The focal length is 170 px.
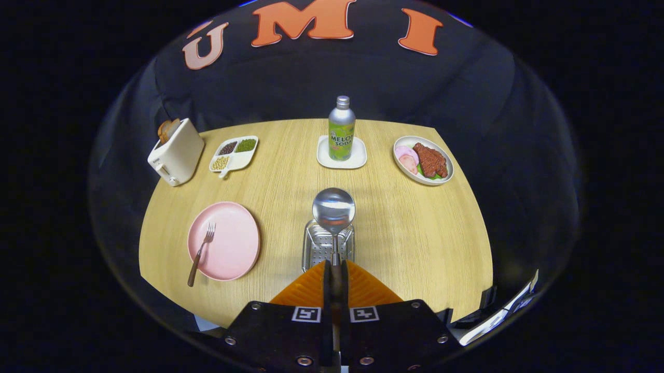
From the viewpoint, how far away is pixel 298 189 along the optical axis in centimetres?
39.9

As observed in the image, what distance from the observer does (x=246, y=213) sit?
1.101ft

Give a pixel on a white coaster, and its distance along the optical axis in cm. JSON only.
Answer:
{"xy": [323, 155], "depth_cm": 45.9}

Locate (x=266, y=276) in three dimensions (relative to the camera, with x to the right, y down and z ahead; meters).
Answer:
(-0.141, 0.192, 0.283)

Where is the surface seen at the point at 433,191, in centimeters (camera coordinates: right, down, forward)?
(25.6, -0.4, 39.6)

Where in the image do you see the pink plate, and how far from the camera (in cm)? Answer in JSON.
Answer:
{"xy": [233, 243], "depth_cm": 30.9}

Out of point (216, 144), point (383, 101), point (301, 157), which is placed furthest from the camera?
point (383, 101)

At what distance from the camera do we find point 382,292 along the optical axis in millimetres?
84

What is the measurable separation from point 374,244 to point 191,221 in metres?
0.475

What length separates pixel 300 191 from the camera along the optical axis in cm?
39.7

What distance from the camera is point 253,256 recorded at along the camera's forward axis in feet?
0.946

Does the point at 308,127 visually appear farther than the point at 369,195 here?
Yes

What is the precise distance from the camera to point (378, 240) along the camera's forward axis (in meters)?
0.332

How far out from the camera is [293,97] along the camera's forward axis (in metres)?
0.564

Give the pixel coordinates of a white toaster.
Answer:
(176, 152)

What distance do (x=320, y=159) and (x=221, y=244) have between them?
0.354 metres

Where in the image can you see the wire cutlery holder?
(314, 247)

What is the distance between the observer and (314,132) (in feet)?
1.737

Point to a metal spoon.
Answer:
(333, 211)

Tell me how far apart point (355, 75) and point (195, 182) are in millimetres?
677

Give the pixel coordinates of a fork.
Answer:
(194,268)

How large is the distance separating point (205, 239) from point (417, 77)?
861 millimetres

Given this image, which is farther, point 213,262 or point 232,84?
point 232,84
